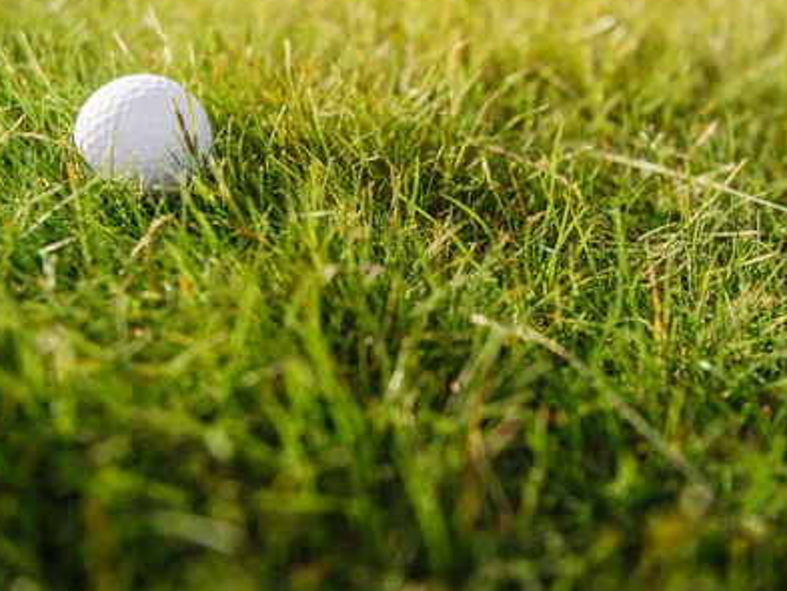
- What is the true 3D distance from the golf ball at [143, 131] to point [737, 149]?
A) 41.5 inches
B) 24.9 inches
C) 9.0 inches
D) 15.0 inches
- C
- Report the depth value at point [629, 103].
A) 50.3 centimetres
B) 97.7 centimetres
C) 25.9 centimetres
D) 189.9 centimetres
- A
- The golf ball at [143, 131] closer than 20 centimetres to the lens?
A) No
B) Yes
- A
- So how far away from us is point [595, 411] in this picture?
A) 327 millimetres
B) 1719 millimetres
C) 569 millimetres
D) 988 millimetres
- A
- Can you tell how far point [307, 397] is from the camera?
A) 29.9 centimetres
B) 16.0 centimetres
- A
